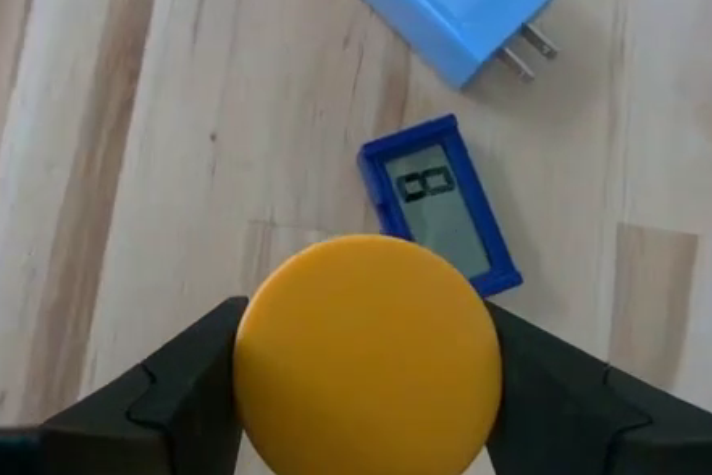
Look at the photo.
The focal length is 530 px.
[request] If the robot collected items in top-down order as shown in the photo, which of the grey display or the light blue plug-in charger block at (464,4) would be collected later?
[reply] The grey display
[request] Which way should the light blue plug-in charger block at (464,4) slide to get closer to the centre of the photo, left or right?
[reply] Left
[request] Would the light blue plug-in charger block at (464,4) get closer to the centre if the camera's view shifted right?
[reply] Yes
